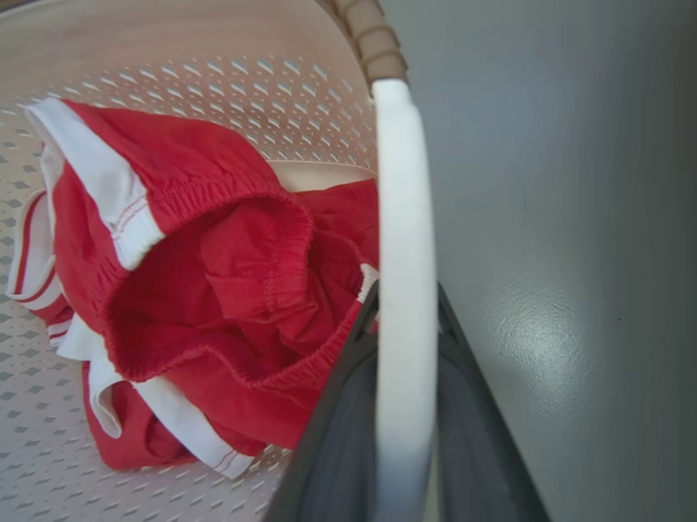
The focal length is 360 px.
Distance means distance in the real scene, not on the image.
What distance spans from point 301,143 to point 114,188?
10.5 centimetres

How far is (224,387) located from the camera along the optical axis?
162 mm

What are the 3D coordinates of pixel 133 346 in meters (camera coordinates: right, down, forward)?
(-0.091, 0.037, 0.161)

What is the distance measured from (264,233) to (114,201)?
2.13 inches

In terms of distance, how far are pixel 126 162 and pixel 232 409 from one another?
108mm

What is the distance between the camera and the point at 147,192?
137 millimetres

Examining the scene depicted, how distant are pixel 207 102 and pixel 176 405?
0.500ft

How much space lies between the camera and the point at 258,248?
15.7 centimetres

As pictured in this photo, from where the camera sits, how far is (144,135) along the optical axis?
15.2cm

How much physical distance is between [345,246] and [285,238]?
0.097ft

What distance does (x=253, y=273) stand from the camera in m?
0.16

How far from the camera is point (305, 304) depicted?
15.8 centimetres

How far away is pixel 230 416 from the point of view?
0.16m

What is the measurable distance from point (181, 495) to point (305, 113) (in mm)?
203

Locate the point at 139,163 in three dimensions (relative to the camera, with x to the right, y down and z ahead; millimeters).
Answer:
(-76, -36, 138)

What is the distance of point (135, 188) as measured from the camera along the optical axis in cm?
13.7

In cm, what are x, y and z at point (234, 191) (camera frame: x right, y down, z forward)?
(-4.4, -2.7, 14.5)

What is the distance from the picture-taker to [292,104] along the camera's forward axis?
185mm
